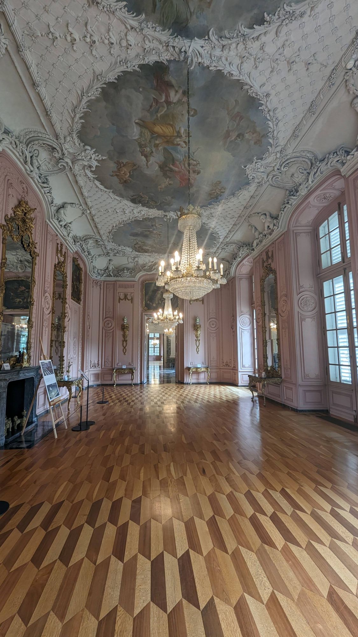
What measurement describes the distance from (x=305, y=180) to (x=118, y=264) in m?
7.70

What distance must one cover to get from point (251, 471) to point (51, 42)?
5.60 m

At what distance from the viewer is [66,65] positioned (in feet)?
11.4

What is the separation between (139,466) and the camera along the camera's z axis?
10.5 feet

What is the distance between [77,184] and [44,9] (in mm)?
3128

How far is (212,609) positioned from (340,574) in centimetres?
86

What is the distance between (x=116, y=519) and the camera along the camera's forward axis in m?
2.20

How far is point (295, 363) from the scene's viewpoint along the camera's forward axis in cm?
604

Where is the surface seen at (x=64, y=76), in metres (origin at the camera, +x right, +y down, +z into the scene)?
(-1.56, -3.28, 3.61)

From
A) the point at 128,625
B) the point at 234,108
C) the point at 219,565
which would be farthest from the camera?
the point at 234,108

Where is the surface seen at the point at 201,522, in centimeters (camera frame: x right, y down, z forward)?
(18, 165, 215)

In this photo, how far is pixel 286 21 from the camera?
120 inches

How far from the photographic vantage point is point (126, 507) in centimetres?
237

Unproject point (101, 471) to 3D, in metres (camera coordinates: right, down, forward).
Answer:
(-0.89, 1.78, 3.09)

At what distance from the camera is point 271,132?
4.57m

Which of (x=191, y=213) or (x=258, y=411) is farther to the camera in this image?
(x=258, y=411)

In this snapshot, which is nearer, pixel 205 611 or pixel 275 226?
pixel 205 611

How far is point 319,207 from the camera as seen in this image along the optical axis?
584 cm

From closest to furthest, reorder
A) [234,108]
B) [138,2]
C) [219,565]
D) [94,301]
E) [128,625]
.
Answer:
[128,625] → [219,565] → [138,2] → [234,108] → [94,301]

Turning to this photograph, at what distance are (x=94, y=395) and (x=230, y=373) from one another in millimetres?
5443

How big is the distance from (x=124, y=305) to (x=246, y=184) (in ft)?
23.0

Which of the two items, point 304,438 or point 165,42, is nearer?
point 165,42

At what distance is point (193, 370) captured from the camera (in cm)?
1100
